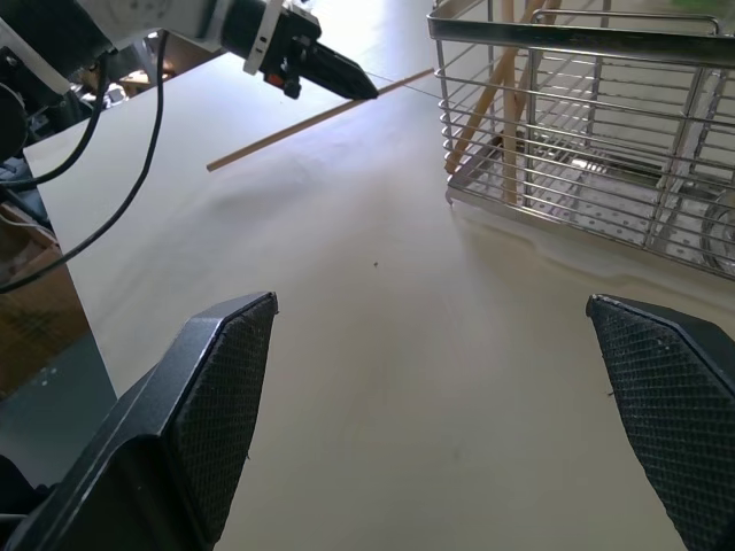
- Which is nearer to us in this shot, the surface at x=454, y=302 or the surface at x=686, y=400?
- the surface at x=686, y=400
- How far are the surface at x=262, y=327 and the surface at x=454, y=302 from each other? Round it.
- 9 inches
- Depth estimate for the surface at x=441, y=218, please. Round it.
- 14 inches
